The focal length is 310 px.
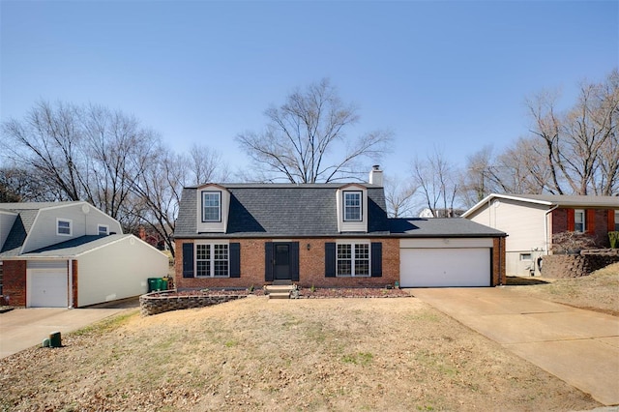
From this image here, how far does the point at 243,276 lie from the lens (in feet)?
50.8

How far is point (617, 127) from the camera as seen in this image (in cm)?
2844

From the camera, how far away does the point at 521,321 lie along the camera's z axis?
10.0 metres

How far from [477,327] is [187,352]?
8.41 meters

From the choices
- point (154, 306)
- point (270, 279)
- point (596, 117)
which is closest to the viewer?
point (154, 306)

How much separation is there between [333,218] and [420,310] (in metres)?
6.74

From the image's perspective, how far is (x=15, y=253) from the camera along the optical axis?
1582 centimetres

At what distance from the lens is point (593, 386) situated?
19.5ft

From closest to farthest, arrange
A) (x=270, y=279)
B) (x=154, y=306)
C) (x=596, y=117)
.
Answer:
(x=154, y=306) < (x=270, y=279) < (x=596, y=117)

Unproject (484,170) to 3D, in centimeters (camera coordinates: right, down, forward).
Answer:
(1964, -397, 3509)

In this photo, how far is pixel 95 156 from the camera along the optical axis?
28.7m

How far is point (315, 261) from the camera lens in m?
15.7

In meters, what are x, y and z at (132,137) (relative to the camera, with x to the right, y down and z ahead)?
(-16.69, -6.45, 29.50)

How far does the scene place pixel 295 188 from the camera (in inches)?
706

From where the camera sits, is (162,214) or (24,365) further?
(162,214)

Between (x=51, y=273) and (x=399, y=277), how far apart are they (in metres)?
17.7

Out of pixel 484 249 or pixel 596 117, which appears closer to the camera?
pixel 484 249

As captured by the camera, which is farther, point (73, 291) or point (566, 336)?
point (73, 291)

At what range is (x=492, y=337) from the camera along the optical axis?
339 inches

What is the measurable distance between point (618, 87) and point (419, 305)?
31.5 m

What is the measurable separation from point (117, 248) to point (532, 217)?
84.5 ft

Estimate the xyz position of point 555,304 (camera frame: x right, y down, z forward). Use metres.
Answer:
(9.82, 3.92, 12.45)

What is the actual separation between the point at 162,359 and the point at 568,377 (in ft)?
29.8
